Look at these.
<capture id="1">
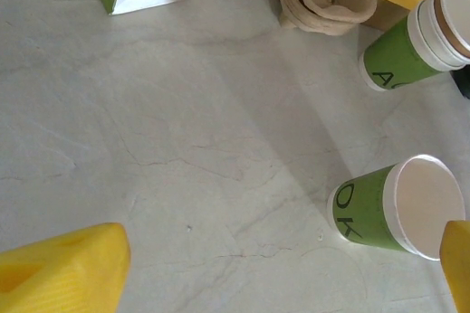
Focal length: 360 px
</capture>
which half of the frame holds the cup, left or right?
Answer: right
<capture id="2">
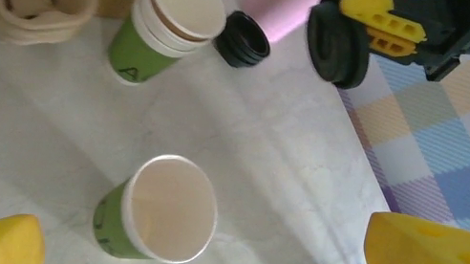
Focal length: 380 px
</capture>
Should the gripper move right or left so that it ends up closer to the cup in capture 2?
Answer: left
